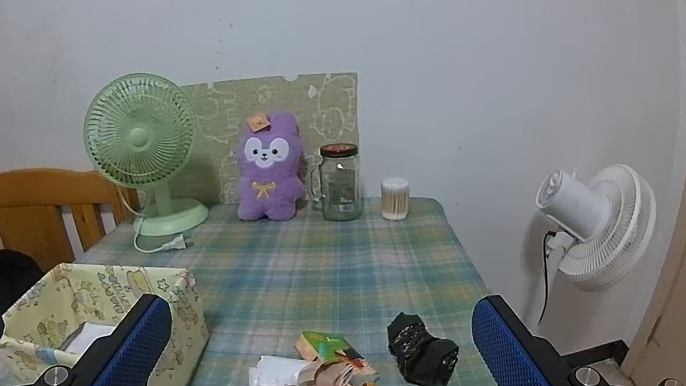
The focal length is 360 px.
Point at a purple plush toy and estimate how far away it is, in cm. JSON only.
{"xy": [266, 155], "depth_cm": 71.8}
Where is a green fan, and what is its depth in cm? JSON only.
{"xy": [139, 128], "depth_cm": 57.7}
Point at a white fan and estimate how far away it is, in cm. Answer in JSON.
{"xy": [603, 216], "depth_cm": 58.4}
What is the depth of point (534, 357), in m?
0.072
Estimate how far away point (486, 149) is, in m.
0.771
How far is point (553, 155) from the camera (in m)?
0.762
